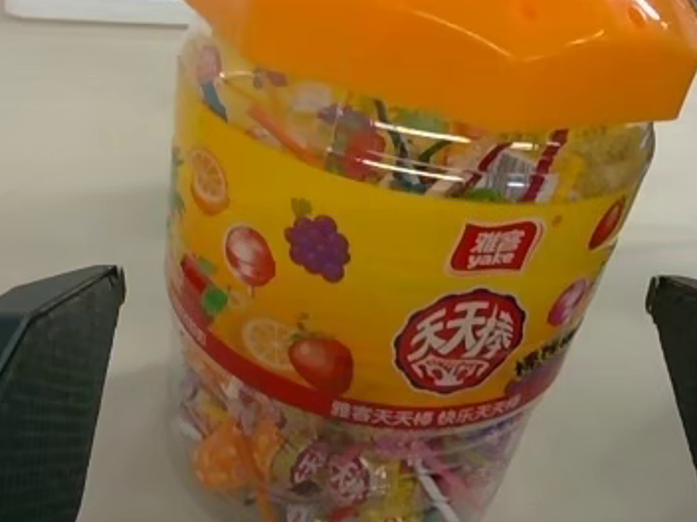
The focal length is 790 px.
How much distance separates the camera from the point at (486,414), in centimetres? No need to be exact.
18 centimetres
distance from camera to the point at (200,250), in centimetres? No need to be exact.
16 centimetres
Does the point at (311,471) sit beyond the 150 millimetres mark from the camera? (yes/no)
yes
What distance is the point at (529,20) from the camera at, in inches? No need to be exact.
5 inches
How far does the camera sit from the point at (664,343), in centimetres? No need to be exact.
10 centimetres
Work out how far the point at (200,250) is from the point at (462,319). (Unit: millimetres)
56 millimetres
